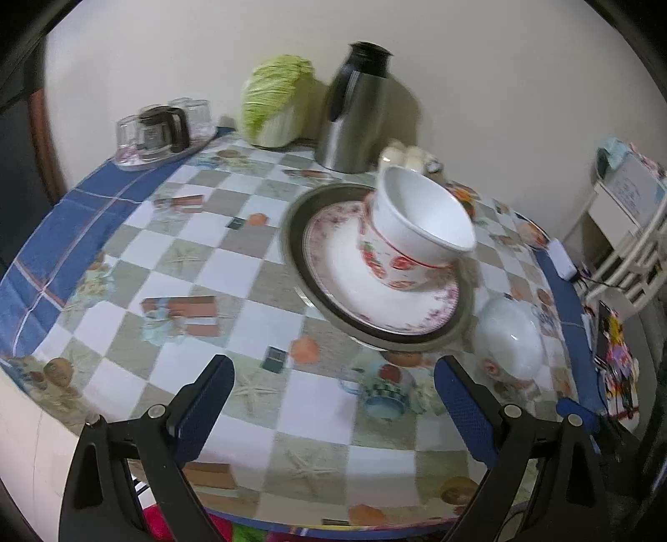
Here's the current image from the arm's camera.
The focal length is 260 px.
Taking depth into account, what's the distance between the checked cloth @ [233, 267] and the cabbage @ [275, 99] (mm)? approx. 341 mm
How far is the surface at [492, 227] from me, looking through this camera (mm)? approx. 494 mm
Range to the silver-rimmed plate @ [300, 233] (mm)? approx. 255 mm
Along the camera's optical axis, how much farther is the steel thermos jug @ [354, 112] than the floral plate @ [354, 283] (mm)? approx. 124 mm
